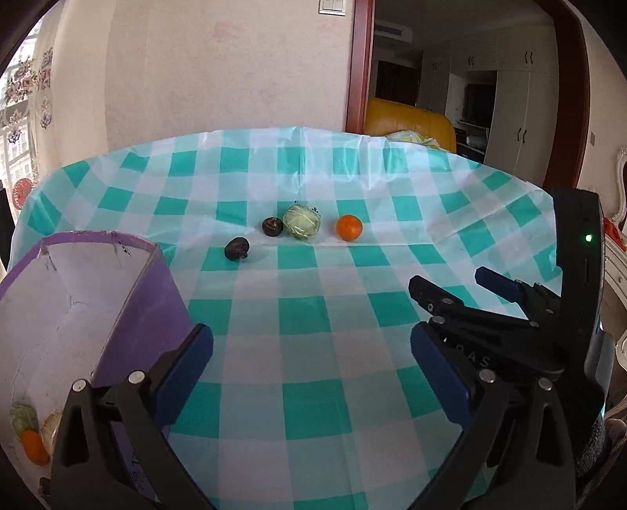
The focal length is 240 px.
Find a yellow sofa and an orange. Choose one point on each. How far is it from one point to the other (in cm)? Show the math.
Yellow sofa: pixel (407, 121), depth ≈ 123.7 cm
Orange: pixel (348, 226), depth ≈ 39.2 cm
Gap across the image ≈ 94.7 cm
Depth gap = 123.7 − 39.2 = 84.5 cm
Total distance = √(gap across the image² + depth gap²) = √(94.7² + 84.5²) = 126.9 cm
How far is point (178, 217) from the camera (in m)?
0.353
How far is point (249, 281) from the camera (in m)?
0.314
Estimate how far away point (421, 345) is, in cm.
9.6
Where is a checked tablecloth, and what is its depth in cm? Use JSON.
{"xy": [313, 314], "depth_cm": 27.7}
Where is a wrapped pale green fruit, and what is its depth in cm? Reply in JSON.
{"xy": [301, 222], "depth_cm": 38.9}
